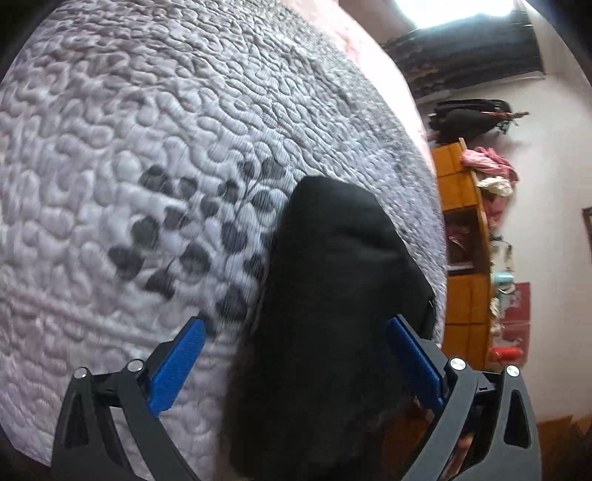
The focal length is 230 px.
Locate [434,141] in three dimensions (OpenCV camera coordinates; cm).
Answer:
(171.6, -135.3, 217.2)

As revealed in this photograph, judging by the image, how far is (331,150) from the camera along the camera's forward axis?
270 mm

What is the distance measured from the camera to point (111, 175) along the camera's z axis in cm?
11.1

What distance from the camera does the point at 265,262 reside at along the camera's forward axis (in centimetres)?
18.5

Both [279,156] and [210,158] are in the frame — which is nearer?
[210,158]

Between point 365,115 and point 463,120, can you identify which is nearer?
point 365,115

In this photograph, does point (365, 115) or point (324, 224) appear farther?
point (365, 115)

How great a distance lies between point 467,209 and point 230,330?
2.332m

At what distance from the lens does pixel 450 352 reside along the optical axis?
142.2cm

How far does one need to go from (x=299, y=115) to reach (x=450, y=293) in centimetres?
200.7

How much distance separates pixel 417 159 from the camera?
1.988ft

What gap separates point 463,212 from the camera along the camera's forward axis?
173.6 centimetres

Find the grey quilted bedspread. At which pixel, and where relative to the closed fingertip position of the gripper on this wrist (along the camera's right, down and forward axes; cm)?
(147,147), offset (-10.8, -11.1, -0.2)

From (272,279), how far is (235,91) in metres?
0.187

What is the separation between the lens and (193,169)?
15.1 centimetres

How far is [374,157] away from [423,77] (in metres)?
3.534

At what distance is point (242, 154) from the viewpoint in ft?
0.597

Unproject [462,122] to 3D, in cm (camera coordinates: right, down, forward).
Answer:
(188.7, -144.7, 172.5)
